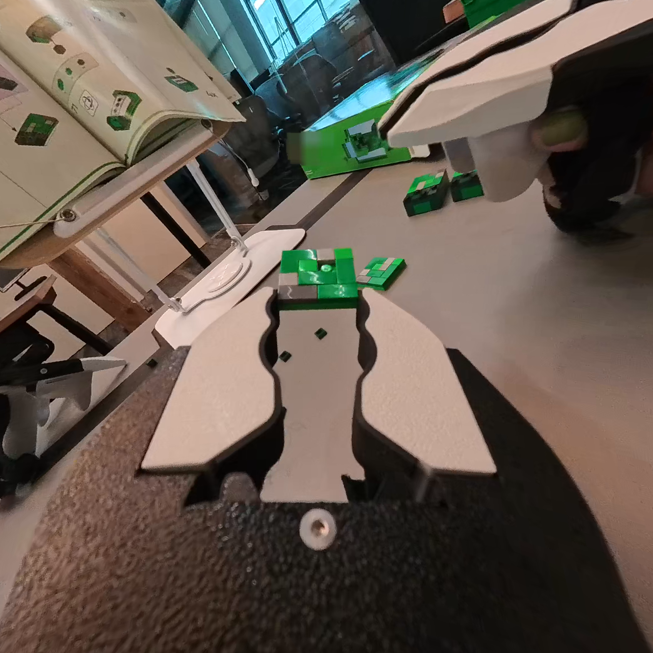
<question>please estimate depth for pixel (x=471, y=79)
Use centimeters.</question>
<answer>11.3 centimeters</answer>
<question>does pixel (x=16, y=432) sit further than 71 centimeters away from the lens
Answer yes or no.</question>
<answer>no</answer>
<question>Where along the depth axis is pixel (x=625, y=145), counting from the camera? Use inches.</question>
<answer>4.6 inches</answer>
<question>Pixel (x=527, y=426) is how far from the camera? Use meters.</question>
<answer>0.074 meters</answer>
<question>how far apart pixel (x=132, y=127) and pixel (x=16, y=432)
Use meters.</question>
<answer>0.335 meters</answer>
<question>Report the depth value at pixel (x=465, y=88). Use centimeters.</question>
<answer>11.3 centimeters</answer>
